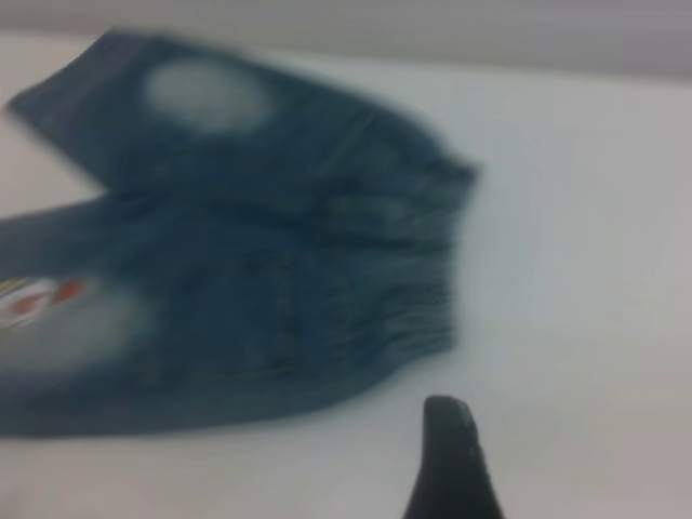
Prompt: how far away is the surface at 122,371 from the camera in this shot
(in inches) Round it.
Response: 20 inches

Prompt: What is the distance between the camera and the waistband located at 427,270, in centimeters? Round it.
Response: 54 centimeters

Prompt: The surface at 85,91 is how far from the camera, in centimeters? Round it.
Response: 71 centimeters

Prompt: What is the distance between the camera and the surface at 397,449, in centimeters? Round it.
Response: 45 centimeters

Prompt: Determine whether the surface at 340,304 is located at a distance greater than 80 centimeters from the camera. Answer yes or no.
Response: No

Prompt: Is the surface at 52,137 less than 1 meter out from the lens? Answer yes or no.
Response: Yes

